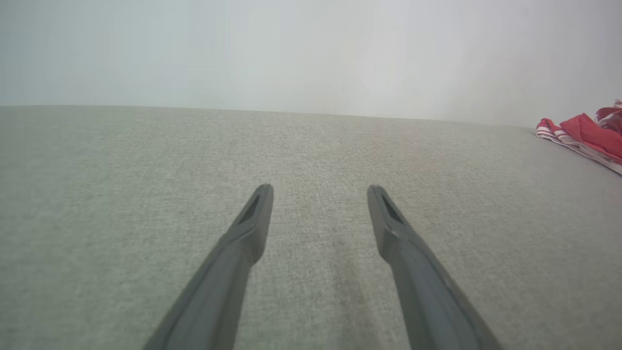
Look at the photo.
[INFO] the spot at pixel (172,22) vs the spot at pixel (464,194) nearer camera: The spot at pixel (464,194).
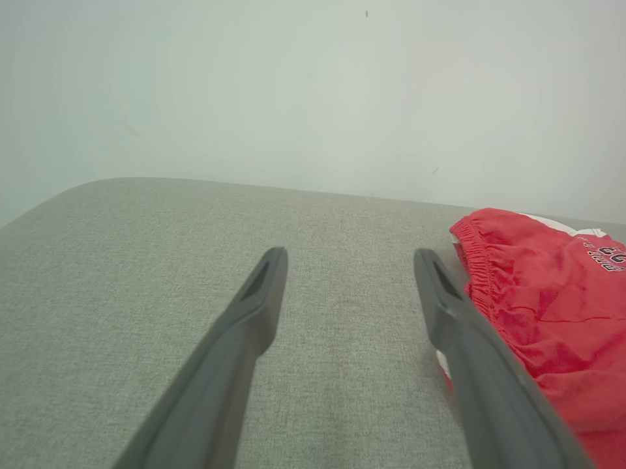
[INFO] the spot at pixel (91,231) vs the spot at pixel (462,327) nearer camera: The spot at pixel (462,327).
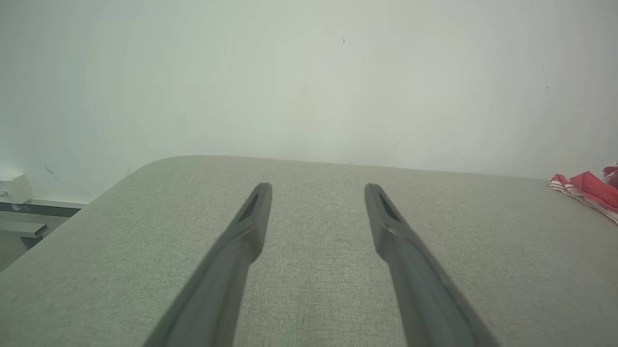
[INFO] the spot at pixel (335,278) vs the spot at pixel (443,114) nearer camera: The spot at pixel (335,278).
